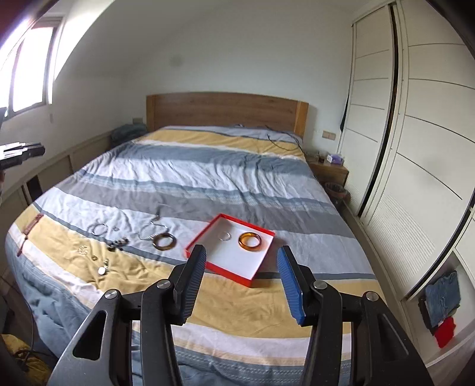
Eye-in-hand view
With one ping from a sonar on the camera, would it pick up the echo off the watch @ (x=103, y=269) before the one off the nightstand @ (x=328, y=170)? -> yes
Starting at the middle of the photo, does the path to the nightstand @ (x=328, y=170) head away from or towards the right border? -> towards
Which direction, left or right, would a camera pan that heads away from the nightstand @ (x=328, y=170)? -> left
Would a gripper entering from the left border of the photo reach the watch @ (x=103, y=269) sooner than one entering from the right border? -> yes
